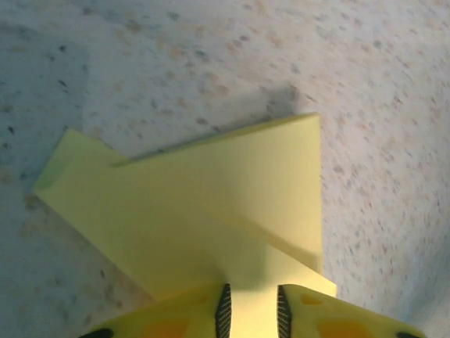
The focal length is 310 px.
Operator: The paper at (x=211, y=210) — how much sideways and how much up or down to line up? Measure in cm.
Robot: 1.3 to the left / 2.6 up
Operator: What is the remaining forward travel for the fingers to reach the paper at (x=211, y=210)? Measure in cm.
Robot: 0.8
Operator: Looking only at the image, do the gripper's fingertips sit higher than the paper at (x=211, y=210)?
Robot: no
